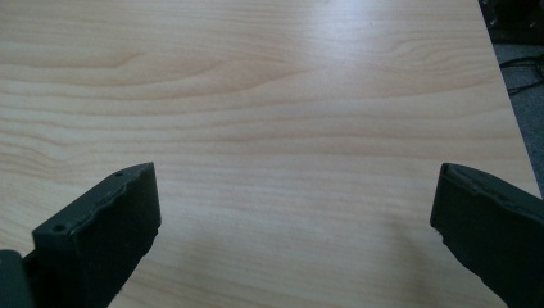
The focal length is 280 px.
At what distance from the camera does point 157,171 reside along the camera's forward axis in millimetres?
126

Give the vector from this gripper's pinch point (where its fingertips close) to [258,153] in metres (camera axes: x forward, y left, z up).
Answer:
(0.015, 0.015, 0.009)

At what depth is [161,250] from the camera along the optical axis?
10.9 cm

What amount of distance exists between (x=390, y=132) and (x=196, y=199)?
93 mm

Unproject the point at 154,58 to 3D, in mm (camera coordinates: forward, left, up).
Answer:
(162, 68, 56)

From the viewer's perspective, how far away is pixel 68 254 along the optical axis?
0.054 m

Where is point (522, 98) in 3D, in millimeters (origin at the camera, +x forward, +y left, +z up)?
(995, -908, 203)

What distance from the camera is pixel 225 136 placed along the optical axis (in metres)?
0.133

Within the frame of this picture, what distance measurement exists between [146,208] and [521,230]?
3.67 inches

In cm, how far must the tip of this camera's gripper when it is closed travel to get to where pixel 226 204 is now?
3.1

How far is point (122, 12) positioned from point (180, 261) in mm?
173

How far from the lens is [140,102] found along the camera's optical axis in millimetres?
146

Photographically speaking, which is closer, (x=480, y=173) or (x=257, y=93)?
(x=480, y=173)

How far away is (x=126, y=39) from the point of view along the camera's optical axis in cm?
17.3

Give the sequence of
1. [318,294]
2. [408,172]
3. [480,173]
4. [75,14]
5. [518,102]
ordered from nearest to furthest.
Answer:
[480,173] < [318,294] < [408,172] < [75,14] < [518,102]

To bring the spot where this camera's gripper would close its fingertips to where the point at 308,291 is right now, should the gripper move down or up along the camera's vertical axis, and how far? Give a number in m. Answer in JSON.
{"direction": "down", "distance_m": 0.041}

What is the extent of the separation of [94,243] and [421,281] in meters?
0.104

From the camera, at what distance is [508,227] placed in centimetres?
6.4

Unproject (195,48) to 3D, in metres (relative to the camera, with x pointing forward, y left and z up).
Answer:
(0.165, 0.045, 0.063)

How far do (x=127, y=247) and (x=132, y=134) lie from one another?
7.9cm

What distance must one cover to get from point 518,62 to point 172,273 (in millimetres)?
1459

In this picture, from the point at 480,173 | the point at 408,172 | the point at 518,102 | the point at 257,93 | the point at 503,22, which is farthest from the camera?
the point at 503,22

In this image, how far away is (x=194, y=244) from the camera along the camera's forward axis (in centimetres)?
10.9

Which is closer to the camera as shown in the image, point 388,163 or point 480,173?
point 480,173

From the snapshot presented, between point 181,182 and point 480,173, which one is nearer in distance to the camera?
point 480,173

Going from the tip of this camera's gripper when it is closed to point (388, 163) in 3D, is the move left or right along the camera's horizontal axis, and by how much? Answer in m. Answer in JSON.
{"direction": "right", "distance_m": 0.043}

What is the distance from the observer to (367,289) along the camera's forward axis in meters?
0.099
